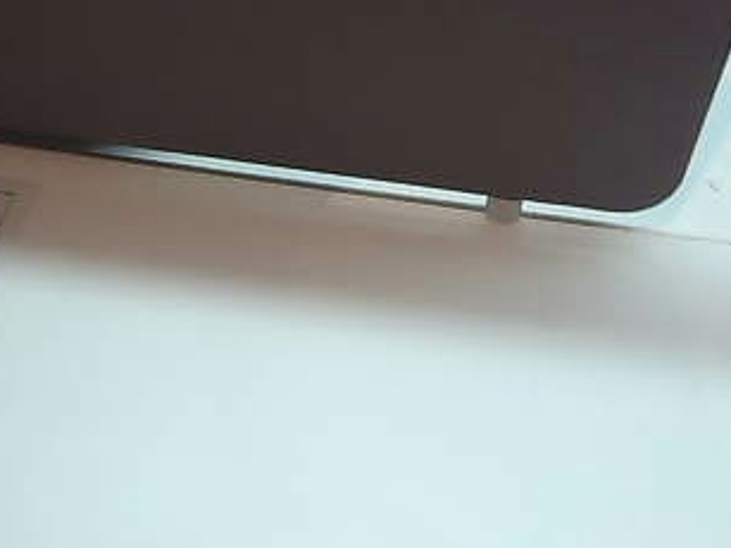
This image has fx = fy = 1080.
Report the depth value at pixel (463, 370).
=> 24.9 inches, roughly.
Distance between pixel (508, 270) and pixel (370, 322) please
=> Around 3.9 inches, point to point.
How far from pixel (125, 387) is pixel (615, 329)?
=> ~11.6 inches
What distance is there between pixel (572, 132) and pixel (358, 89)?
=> Looks like 5.0 inches.
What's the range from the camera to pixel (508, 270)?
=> 27.3 inches or so.
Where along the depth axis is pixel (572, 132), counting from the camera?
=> The camera is 25.6 inches from pixel (572, 132).
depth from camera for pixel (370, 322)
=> 25.8 inches or so.
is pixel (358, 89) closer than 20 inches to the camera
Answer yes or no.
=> No
